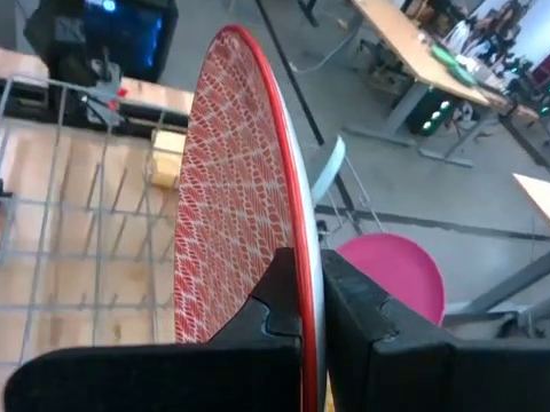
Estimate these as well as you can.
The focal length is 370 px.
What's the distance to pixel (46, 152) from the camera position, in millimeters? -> 597 mm
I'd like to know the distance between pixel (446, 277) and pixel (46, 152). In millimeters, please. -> 2190 mm
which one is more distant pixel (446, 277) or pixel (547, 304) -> pixel (446, 277)
